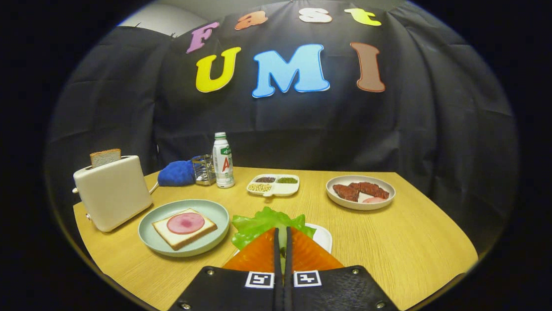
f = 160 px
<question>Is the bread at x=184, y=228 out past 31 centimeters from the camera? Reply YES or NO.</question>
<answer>NO</answer>
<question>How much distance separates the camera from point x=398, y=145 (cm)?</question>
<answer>57.6 centimeters</answer>
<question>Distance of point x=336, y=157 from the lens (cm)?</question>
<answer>67.8 centimeters</answer>
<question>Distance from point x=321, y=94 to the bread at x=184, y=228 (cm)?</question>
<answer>69.8 centimeters</answer>
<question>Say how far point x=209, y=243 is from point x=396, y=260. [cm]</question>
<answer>29.2 centimeters</answer>
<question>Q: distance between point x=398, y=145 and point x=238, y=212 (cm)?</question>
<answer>72.5 centimeters</answer>
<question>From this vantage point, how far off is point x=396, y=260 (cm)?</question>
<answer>13.3 centimeters</answer>
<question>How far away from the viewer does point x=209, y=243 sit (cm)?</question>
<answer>18.7 centimeters</answer>
